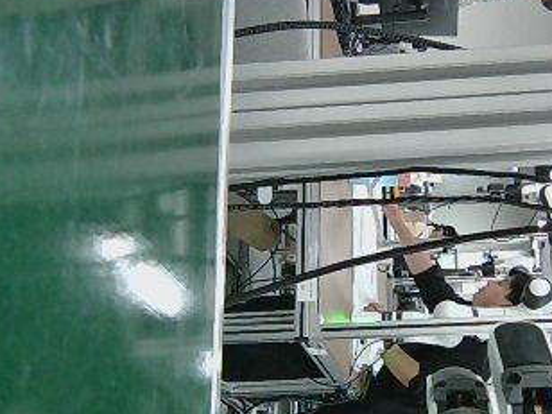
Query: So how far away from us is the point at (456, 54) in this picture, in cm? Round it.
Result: 46 centimeters.
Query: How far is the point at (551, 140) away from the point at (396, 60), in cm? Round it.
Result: 10 centimeters.
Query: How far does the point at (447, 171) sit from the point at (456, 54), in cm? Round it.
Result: 6 centimeters.
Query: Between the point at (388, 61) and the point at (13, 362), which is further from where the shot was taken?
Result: The point at (388, 61).
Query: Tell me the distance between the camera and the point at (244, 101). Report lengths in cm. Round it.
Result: 47 centimeters.
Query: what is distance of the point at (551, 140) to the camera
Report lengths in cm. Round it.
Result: 43 centimeters.
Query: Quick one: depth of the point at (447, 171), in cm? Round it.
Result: 46 centimeters.
